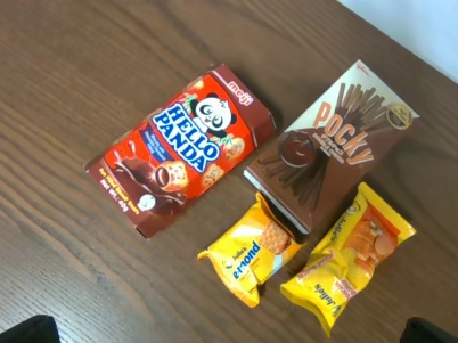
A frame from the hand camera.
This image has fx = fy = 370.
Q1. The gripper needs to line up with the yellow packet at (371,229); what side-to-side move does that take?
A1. Right 0.121 m

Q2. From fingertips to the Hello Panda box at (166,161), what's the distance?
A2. 0.206 m

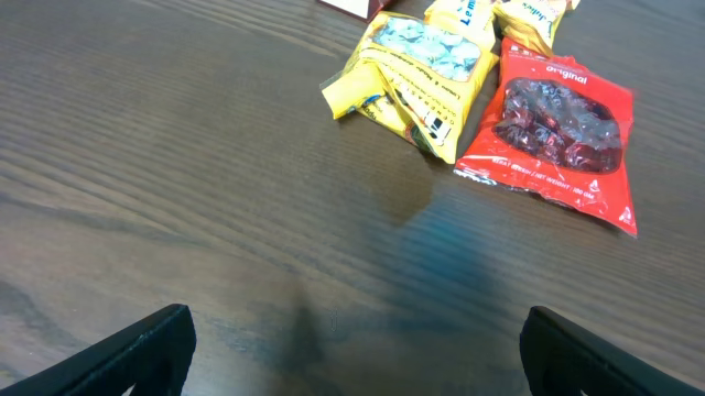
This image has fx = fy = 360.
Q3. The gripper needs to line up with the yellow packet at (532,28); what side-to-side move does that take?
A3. Right 0.148 m

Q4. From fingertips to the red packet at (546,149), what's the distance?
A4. 0.192 m

